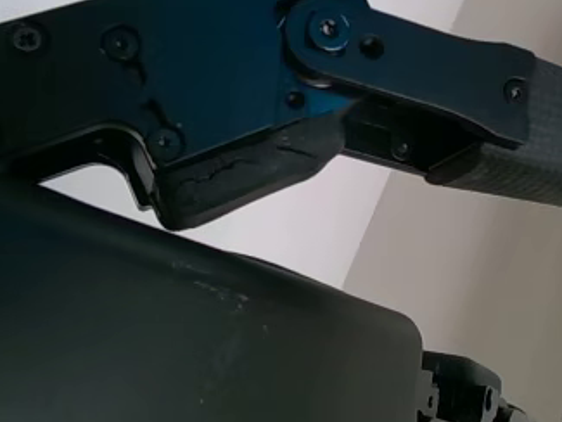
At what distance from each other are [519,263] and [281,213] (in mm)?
240

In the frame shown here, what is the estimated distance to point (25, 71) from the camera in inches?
3.05

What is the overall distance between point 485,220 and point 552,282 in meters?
0.095

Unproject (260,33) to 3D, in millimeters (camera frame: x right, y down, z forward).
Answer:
(-3, -22, 85)

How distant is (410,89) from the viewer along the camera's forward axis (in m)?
0.088

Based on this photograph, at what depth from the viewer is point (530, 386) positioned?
591 millimetres

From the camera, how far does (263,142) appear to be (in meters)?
0.087

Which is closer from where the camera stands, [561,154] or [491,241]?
[561,154]

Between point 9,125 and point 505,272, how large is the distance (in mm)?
618

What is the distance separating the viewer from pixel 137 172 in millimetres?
87

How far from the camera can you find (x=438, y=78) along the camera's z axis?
0.292 feet

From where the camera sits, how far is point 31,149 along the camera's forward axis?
0.254ft

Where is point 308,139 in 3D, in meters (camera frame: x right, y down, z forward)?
(0.004, -0.009, 0.090)

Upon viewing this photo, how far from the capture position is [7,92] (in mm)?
77

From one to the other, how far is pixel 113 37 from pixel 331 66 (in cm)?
2.6

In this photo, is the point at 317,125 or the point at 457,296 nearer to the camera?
the point at 317,125

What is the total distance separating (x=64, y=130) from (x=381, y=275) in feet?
2.137

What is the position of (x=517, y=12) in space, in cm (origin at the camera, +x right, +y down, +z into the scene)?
(29.7, -24.9, 80.9)

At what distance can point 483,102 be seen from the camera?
90 mm
